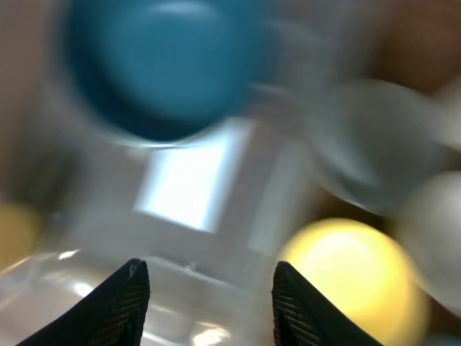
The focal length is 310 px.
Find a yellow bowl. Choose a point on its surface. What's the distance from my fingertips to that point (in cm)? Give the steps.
Where the fingertips would meet: at (205, 286), depth: about 9.5 cm
Yellow bowl: at (351, 260), depth: about 31.4 cm
Forward = object depth - fingertip depth = 31.4 - 9.5 = 21.9 cm
Right of the fingertips: about 14.7 cm
Down from the fingertips: about 5.6 cm
Total distance = sqrt(forward^2 + right^2 + down^2) = sqrt(21.9^2 + 14.7^2 + 5.6^2) = 27.0 cm
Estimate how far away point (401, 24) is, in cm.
34.6
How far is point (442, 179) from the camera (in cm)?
31.3
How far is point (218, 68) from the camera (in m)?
0.298
